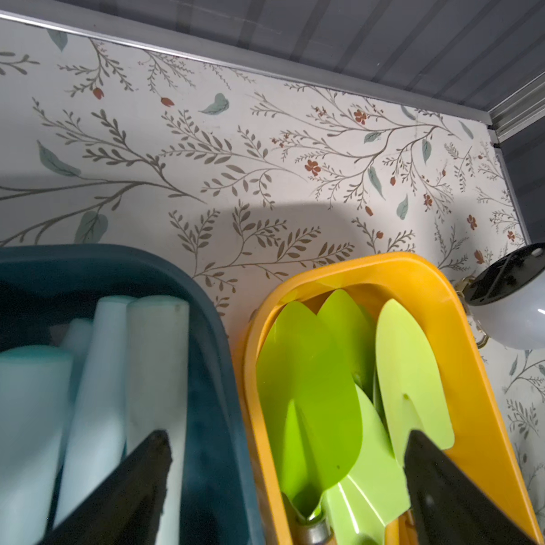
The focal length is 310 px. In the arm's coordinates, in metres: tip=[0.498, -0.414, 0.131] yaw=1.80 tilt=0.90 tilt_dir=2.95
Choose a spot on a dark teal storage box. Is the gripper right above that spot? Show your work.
Dark teal storage box: at (45, 284)
Spot straight below the gripper: (241, 427)
Gap right in the image ≈ -0.083 m
Gap up in the image ≈ 0.055 m
Image right, in the arm's axes = (cos(yaw), sin(yaw)) = (cos(1.80), sin(1.80)) = (-0.227, 0.974)
Image up, in the arm's axes = (-sin(yaw), cos(yaw)) = (-0.974, -0.227)
Move = gap right × image right + gap up × image up = -0.083 × (-0.227, 0.974) + 0.055 × (-0.974, -0.227) = (-0.035, -0.093) m
New position = tip + move = (0.498, -0.414) + (-0.035, -0.093) = (0.463, -0.507) m
Distance to move = √((-0.035)² + (-0.093)²) = 0.099 m
Lined up (within 0.02 m)? 0.099 ≥ 0.02, so no
